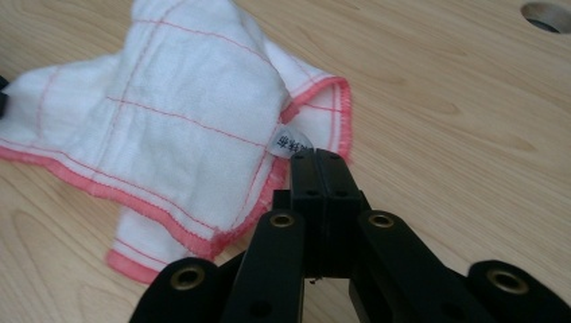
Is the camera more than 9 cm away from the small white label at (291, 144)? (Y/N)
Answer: Y
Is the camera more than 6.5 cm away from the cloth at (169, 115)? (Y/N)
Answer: Y
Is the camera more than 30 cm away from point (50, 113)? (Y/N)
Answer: N
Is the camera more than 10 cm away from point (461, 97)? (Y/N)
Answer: Y
